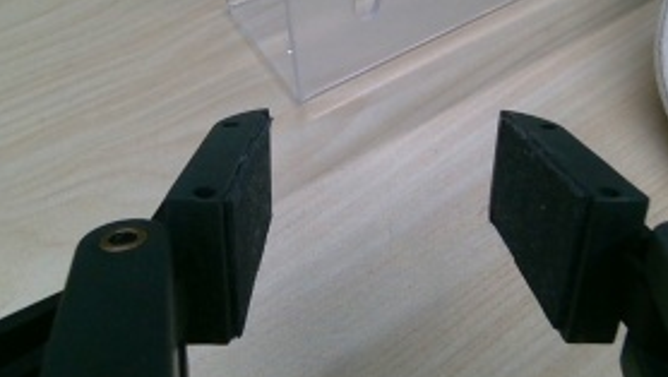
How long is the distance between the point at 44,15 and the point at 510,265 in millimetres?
210

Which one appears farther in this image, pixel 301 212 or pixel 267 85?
pixel 267 85

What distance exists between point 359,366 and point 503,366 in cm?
3.8

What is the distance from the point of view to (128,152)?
7.10 inches

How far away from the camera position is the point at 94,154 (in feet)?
0.592

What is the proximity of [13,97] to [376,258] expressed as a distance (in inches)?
5.84

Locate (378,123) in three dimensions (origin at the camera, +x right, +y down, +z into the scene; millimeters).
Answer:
(16, -23, 183)

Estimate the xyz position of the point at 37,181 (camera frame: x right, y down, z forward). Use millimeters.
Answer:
(-98, -3, 176)

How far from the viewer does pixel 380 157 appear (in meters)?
0.176

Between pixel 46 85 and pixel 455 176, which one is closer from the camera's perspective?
pixel 455 176

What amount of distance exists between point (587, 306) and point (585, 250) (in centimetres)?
1.0

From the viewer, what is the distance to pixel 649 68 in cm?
19.2

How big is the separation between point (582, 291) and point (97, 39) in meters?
0.203

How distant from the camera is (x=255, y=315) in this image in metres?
0.149

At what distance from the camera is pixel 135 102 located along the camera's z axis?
19.2 cm

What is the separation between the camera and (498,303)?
14.7cm

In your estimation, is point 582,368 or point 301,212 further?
point 301,212

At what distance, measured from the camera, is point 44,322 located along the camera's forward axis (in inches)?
2.93

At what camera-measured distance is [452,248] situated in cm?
15.7

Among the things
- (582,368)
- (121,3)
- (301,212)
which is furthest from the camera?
(121,3)

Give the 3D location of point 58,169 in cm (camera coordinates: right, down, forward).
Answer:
(-9.2, -0.7, 17.8)

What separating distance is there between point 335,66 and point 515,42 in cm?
7.6

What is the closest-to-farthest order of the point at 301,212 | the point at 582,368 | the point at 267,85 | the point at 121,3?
the point at 582,368, the point at 301,212, the point at 267,85, the point at 121,3
